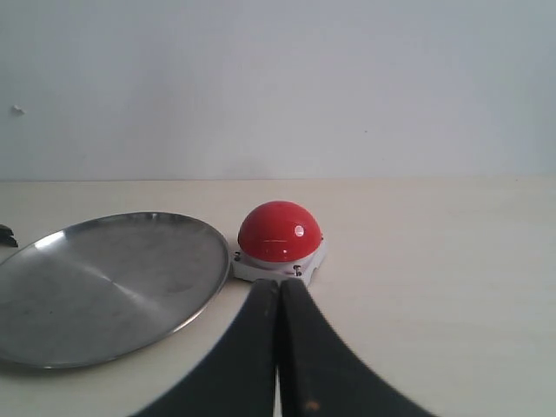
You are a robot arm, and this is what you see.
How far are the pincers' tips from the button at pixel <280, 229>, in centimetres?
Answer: The gap from the gripper tips to the button at pixel <280, 229> is around 33.1 cm.
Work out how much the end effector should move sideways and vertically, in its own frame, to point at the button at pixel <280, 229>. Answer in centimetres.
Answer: The sideways and vertical offset from the gripper's axis to the button at pixel <280, 229> is 0.8 cm to the right and 12.2 cm down.
